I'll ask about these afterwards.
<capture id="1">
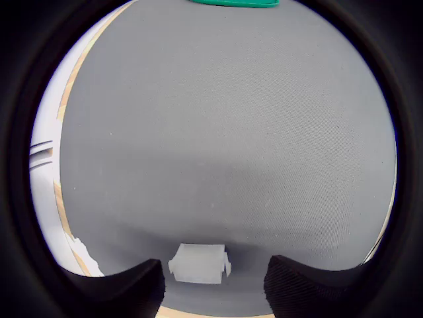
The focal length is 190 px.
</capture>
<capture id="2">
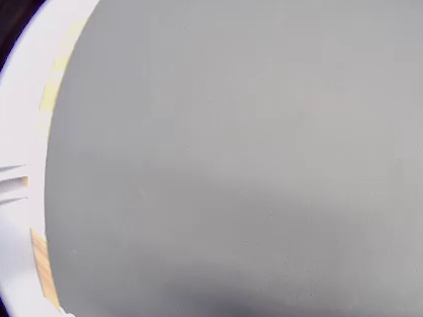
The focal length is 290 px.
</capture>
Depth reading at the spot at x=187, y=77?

10.2 cm.

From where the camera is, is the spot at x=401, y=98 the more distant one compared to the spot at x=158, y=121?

No.

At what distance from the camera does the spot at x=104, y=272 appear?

11.8 cm.

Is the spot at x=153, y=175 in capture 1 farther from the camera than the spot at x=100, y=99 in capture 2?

No.

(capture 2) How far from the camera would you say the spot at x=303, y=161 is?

9.1 cm.

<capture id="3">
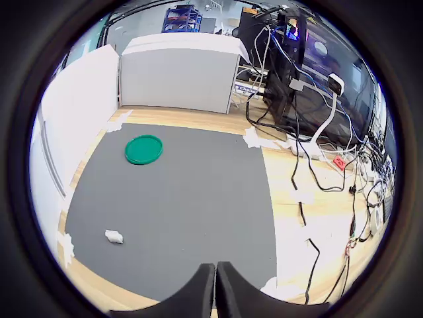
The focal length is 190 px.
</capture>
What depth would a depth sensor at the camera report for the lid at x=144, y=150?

36.5 cm.

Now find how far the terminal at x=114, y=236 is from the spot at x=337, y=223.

42.8 cm.

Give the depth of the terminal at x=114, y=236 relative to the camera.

20.9 cm.

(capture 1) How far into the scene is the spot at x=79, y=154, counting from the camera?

9.6 cm.

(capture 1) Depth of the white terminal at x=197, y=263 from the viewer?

7.4 cm.

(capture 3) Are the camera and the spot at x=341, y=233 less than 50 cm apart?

Yes.

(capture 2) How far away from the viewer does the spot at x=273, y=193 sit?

9.4 cm.

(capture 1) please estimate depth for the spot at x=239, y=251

9.1 cm.

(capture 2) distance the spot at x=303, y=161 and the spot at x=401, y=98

4.5 cm.

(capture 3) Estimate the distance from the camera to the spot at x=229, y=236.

26.4 cm.

